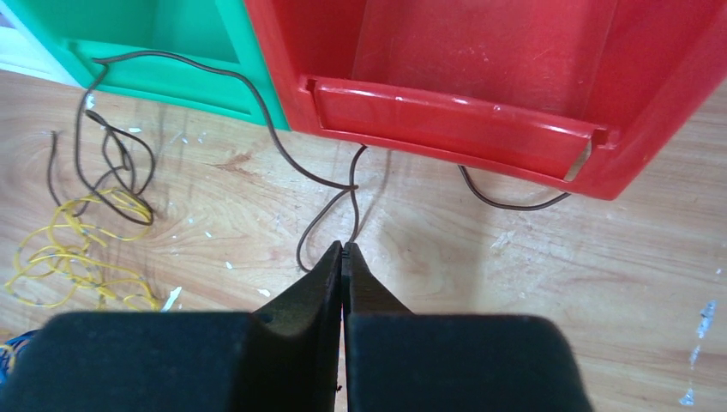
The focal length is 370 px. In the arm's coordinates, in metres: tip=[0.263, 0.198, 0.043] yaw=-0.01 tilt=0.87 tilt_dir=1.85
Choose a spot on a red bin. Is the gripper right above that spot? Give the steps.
Red bin: pixel (454, 120)
Going straight down, the gripper lands at: (368, 242)
Offset right in the image ≈ 0.044 m
Offset up in the image ≈ 0.047 m
Image right, in the arm's axes = (cos(yaw), sin(yaw)) = (cos(-0.01), sin(-0.01)) = (1.000, -0.010)
Image up, in the arm's axes = (-sin(yaw), cos(yaw)) = (0.010, 1.000)
Move = offset right × image right + offset up × image up = 0.044 × (1.000, -0.010) + 0.047 × (0.010, 1.000) = (0.044, 0.047) m
Goal = tip + move = (0.263, 0.198) + (0.044, 0.047) = (0.307, 0.245) m
Length of the move = √(0.044² + 0.047²) = 0.064 m
Lined up (within 0.02 m)? 0.064 ≥ 0.02, so no
